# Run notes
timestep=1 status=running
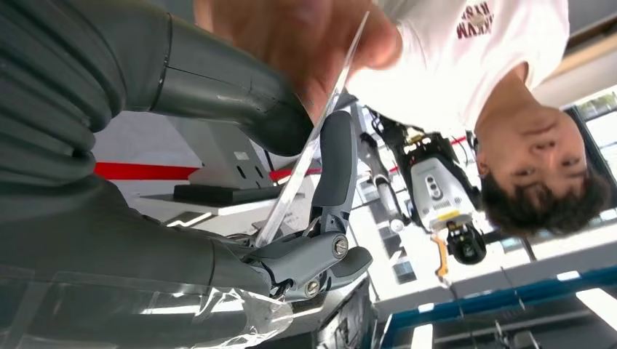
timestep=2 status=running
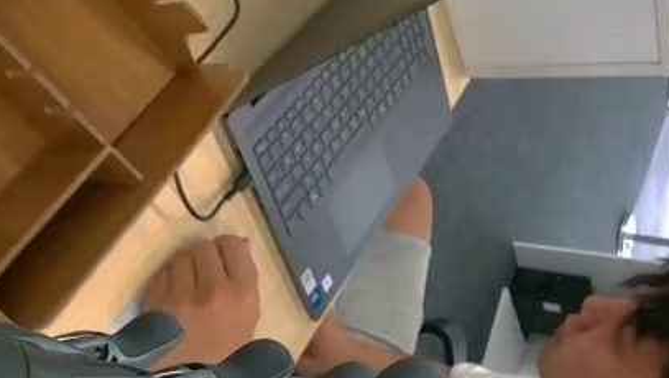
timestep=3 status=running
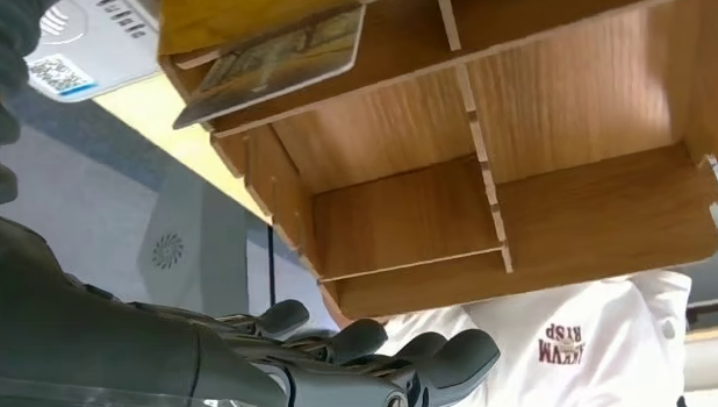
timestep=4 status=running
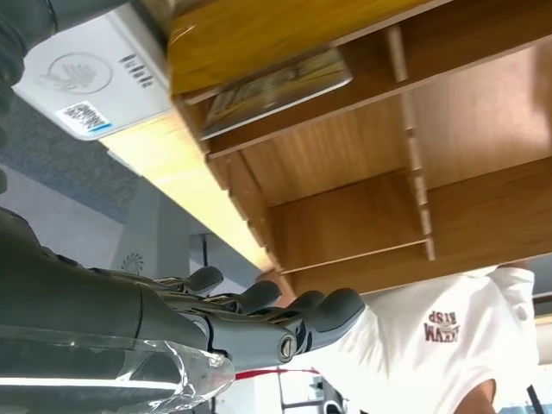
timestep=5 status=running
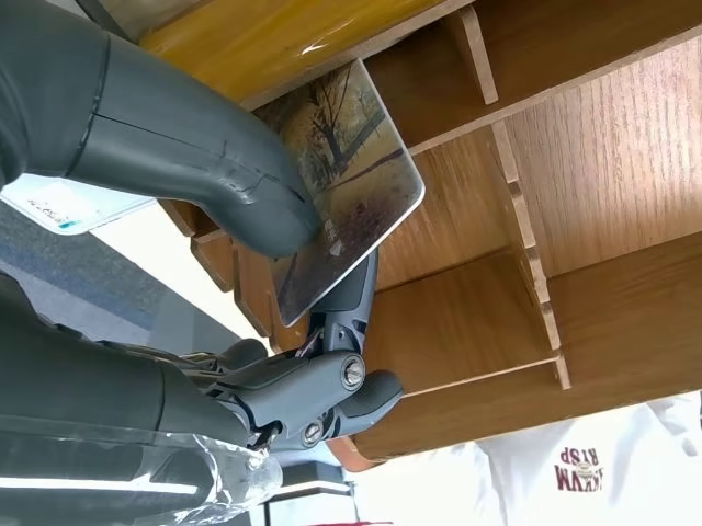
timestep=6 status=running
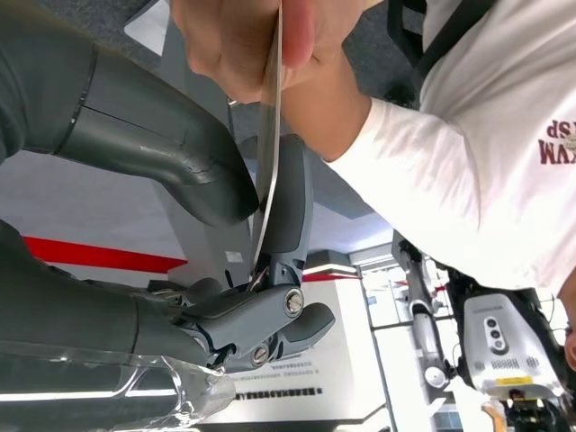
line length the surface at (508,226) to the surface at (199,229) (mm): 677
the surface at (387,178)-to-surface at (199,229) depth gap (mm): 429
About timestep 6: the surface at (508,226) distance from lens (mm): 597
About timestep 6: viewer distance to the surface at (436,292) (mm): 1858
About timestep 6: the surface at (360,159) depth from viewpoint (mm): 541
